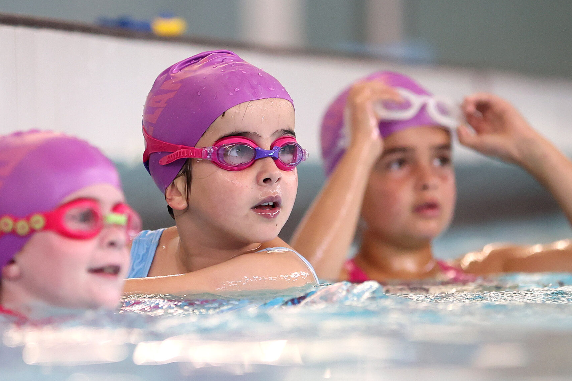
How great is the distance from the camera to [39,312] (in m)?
3.72

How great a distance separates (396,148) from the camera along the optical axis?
21.5ft

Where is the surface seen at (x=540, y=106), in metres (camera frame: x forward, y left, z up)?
(15.36, -2.17, 0.72)

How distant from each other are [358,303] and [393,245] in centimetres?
261

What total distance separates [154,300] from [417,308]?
79cm

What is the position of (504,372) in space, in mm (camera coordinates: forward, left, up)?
(2770, -335, -280)

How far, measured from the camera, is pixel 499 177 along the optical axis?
14.9 meters

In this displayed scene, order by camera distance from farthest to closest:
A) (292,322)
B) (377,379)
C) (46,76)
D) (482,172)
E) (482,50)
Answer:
(482,50) > (482,172) > (46,76) > (292,322) > (377,379)

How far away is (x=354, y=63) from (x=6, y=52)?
5052 millimetres

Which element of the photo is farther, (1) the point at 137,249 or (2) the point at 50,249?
(1) the point at 137,249

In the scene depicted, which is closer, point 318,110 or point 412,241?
point 412,241

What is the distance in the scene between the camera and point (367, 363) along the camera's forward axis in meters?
2.86

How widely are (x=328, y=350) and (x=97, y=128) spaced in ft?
14.5

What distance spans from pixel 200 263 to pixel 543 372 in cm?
256

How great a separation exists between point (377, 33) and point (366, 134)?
17994 mm

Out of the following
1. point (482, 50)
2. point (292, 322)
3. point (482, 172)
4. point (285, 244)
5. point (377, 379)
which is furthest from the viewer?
point (482, 50)

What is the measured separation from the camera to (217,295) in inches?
182

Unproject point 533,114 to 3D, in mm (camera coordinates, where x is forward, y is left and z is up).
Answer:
(15100, -2077, 639)

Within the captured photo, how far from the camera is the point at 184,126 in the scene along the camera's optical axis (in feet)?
16.5

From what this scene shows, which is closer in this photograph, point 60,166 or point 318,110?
point 60,166

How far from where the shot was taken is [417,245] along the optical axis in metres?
6.78

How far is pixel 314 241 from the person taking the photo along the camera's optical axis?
5868mm

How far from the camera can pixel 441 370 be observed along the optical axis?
110 inches
